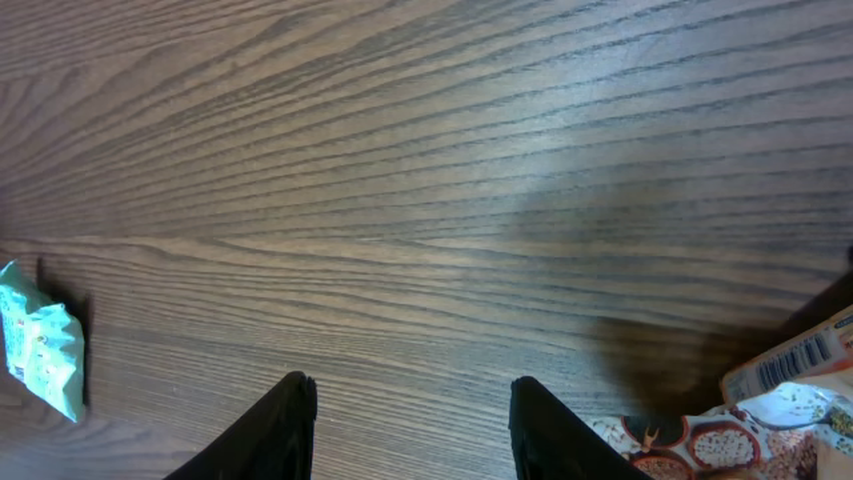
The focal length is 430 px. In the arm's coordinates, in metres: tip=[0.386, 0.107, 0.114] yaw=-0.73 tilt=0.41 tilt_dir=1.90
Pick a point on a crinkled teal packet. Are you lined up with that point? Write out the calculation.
Crinkled teal packet: pixel (43, 332)
Going straight down, the gripper lands at: (515, 257)
Gap right in the picture ~ -0.341 m
Gap up in the picture ~ -0.088 m
Picture right, in the arm's axes = (cos(yaw), sin(yaw)) = (cos(-0.73), sin(-0.73)) = (0.745, -0.667)
Picture up, in the arm's axes = (-sin(yaw), cos(yaw)) = (0.667, 0.745)
Move = gap right * picture right + gap up * picture up = -0.341 * (0.745, -0.667) + (-0.088) * (0.667, 0.745) = (-0.313, 0.162) m
Goal = tip + move = (0.386, 0.107) + (-0.313, 0.162) = (0.073, 0.269) m
Length of the move = sqrt((-0.313)**2 + 0.162**2) = 0.352 m
Lined up (within 0.02 m)? 0.352 >= 0.02, so no
